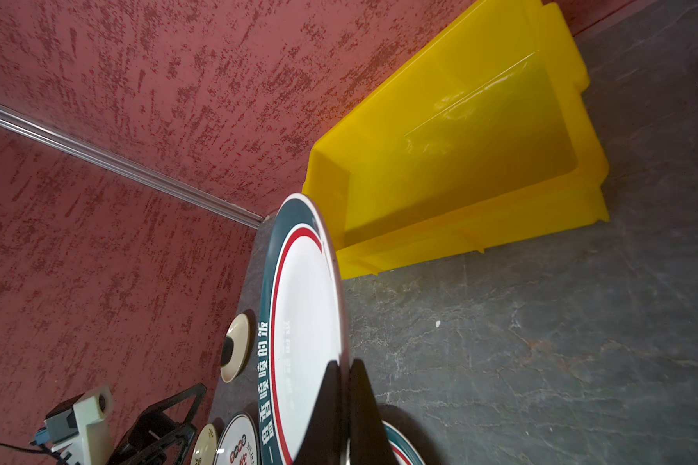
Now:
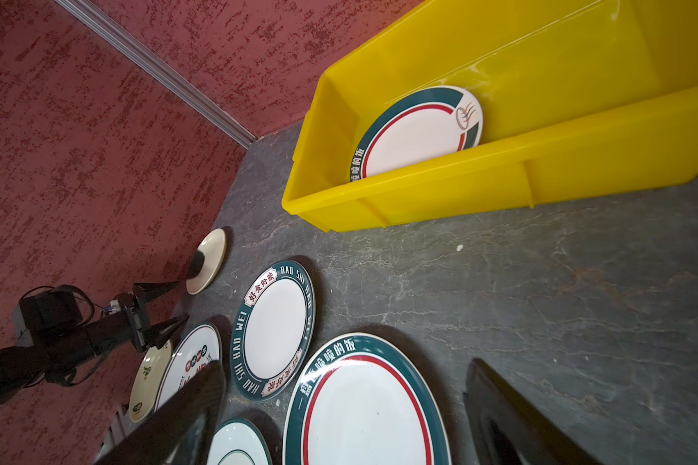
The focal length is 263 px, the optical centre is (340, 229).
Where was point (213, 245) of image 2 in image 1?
[239, 330]
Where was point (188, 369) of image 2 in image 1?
[232, 460]
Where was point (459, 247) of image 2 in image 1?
[437, 323]
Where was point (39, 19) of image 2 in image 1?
[78, 180]
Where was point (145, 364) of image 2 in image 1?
[196, 456]
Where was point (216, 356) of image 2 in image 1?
[254, 446]
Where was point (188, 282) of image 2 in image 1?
[222, 370]
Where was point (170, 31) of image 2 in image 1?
[178, 160]
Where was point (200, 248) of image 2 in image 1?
[228, 334]
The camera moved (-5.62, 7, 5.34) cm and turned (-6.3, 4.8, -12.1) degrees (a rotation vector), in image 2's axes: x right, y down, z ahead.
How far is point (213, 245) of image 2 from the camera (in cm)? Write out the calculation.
In image 1: (239, 330)
Lens distortion: small, but non-square pixels can throw off triangulation
Depth by eye: about 64.5 cm
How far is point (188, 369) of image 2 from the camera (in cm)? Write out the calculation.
In image 1: (232, 460)
Lens distortion: small, but non-square pixels can throw off triangulation
Depth by eye: about 49.4 cm
